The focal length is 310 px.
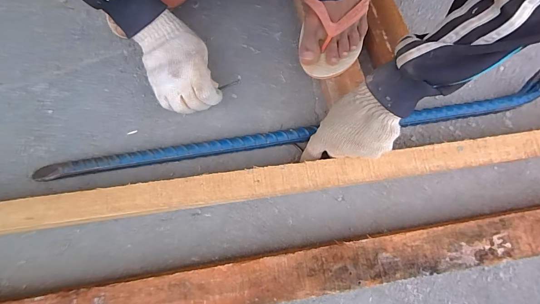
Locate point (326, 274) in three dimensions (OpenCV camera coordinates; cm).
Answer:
(6.6, 14.4, 37.1)

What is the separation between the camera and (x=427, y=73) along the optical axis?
308mm

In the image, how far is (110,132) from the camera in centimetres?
44.5

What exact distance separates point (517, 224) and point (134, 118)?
0.537m

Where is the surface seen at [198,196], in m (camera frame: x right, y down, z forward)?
(-0.088, 0.054, 0.376)

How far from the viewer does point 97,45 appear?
478mm

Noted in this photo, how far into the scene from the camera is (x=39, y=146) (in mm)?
432

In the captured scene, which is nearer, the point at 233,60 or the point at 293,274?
the point at 293,274

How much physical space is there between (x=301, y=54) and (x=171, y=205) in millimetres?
273

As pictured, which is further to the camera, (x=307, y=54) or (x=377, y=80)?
(x=307, y=54)

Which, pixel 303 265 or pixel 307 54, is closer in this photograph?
pixel 303 265

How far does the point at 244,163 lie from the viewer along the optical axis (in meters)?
0.452

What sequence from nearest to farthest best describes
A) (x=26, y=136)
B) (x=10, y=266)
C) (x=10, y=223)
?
(x=10, y=223)
(x=10, y=266)
(x=26, y=136)

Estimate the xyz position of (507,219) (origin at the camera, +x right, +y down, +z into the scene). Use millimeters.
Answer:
(297, 84, 398)

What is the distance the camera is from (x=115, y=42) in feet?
1.580

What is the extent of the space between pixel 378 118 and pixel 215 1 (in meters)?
0.343

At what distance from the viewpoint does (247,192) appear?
38.0 centimetres

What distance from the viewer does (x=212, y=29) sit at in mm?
496

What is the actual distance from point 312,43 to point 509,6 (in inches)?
8.92

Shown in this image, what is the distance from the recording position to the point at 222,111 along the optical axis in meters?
0.464

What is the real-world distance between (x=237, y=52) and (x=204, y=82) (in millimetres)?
123

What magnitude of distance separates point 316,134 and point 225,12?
277 mm

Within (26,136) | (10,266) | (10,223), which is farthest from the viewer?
(26,136)
